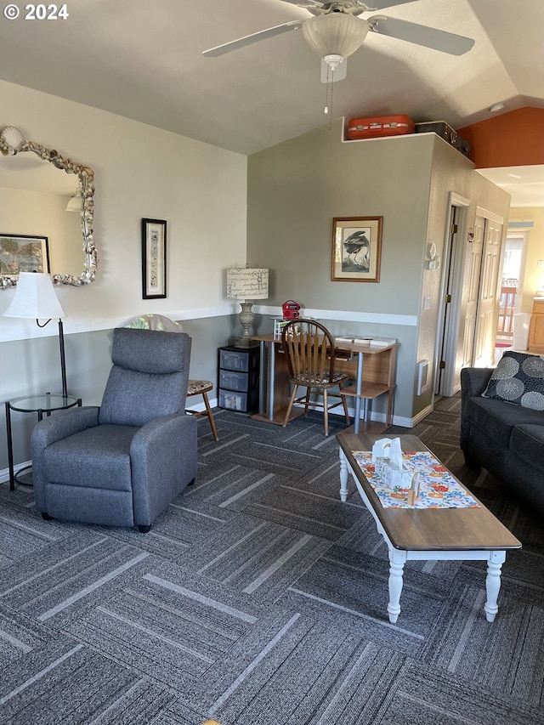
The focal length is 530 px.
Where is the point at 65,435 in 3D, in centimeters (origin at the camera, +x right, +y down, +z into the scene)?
(-112, 40, 289)

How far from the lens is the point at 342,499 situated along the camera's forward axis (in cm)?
309

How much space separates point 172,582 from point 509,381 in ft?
7.81

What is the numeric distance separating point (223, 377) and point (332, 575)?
2675mm

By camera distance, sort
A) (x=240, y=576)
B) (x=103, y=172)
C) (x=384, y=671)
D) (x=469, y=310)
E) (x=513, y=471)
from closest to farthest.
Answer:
(x=384, y=671) < (x=240, y=576) < (x=513, y=471) < (x=103, y=172) < (x=469, y=310)

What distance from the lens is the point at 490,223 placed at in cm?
599

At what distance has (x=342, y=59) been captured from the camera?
89.0 inches

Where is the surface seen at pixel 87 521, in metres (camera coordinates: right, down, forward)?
(-0.95, 0.82, 2.72)

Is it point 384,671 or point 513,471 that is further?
point 513,471

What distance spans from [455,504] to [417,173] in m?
2.91

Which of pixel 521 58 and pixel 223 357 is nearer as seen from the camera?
pixel 521 58

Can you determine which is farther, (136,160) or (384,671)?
(136,160)

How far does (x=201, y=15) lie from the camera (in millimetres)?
2746

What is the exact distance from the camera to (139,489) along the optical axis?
2.62 m

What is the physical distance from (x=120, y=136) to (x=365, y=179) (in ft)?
6.50

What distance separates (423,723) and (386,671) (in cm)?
22

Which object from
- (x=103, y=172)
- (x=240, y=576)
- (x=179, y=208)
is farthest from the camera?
(x=179, y=208)

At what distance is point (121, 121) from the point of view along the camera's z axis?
3682 millimetres

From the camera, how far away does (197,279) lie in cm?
458

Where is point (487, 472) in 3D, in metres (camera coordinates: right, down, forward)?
(1.46, 0.74, 3.59)

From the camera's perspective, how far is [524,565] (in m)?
2.47

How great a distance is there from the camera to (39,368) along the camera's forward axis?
3.34 metres

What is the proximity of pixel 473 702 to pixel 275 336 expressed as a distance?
10.5ft
